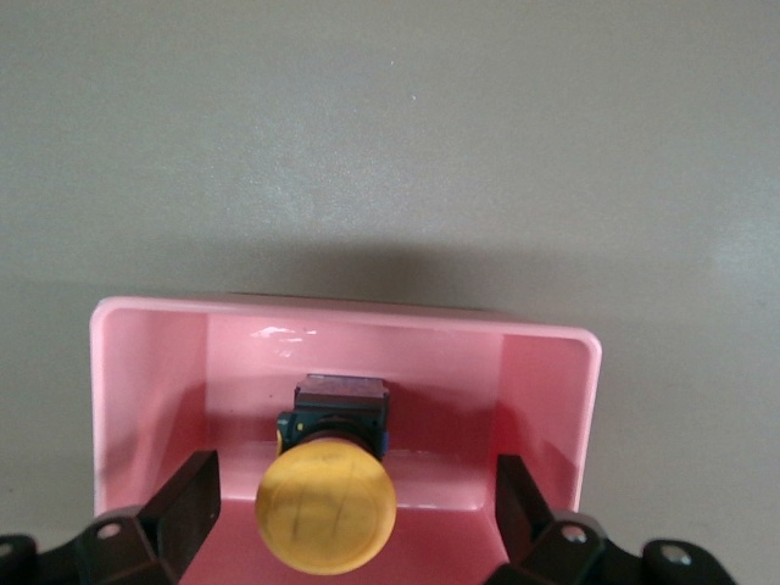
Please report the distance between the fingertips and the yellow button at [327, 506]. Approximately 0.038 meters.
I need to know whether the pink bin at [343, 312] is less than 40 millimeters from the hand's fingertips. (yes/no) No.
